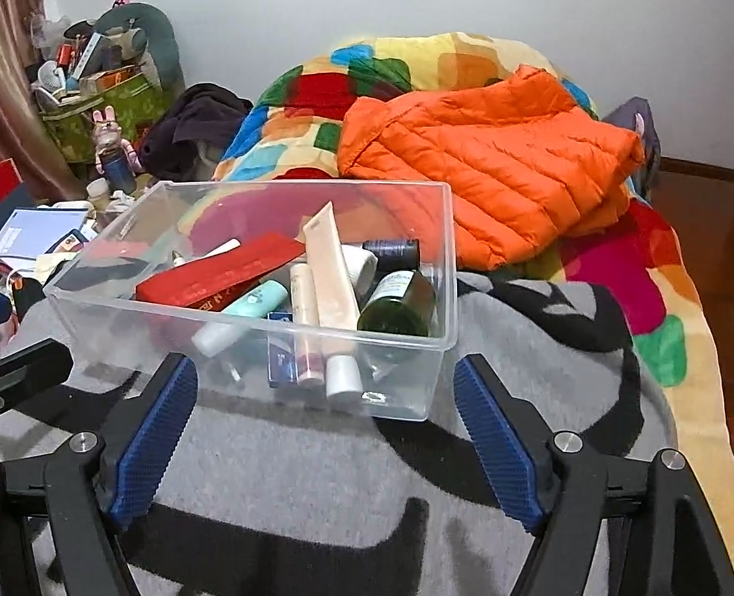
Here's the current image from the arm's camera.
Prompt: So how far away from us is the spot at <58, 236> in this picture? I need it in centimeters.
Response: About 70.9 centimeters.

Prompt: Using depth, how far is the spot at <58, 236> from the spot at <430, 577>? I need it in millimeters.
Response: About 951 millimeters.

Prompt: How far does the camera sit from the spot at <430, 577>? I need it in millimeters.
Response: About 155 millimeters.

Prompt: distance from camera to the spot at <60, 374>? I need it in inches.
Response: About 4.9 inches.

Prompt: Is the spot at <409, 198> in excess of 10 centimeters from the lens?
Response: Yes.

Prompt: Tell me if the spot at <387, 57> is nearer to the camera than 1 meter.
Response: Yes.

